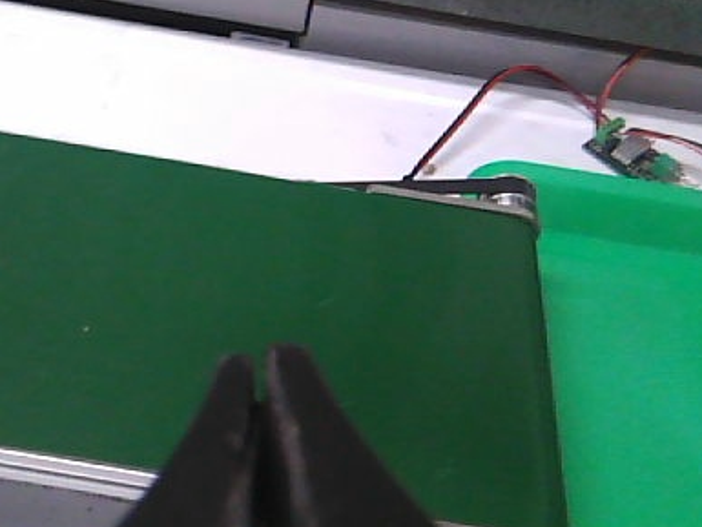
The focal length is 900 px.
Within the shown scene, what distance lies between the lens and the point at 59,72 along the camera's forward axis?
1.699 ft

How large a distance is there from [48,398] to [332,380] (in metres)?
0.105

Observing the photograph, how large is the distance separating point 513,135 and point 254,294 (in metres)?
0.256

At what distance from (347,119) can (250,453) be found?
1.525ft

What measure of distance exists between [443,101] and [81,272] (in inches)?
11.48

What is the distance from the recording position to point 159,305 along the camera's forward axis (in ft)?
1.153

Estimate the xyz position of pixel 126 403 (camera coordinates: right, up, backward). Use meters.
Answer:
(-0.081, -0.050, -0.323)

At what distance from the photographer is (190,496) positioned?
3.13 inches

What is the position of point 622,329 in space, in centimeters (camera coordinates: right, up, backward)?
(13.4, -3.1, -47.3)

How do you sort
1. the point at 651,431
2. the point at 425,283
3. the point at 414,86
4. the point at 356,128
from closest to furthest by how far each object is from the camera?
1. the point at 425,283
2. the point at 651,431
3. the point at 356,128
4. the point at 414,86

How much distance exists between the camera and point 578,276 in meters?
0.491

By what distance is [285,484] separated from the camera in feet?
0.284

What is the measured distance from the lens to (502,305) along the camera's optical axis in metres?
0.383

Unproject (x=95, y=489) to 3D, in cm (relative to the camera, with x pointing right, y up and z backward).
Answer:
(-8.7, -7.7, -31.0)

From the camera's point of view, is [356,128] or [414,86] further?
[414,86]

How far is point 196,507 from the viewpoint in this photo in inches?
3.07

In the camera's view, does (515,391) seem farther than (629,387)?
No

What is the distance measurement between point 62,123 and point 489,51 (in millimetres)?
270

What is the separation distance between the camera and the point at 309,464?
86 millimetres

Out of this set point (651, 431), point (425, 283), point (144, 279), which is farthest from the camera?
point (651, 431)

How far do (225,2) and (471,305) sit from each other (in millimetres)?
287

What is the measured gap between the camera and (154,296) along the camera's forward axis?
1.161 feet

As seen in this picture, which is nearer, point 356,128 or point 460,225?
point 460,225
